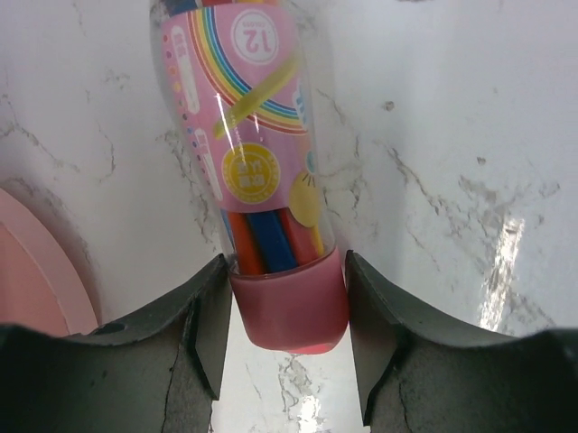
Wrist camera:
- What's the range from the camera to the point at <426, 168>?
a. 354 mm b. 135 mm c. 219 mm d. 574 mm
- b
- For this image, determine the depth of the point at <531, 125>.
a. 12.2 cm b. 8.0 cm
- a
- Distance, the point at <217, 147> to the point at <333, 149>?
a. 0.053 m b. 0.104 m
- a
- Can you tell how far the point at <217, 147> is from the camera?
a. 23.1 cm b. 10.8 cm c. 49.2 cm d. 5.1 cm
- b
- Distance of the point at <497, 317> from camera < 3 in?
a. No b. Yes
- a
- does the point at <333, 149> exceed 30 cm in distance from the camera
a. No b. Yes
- a
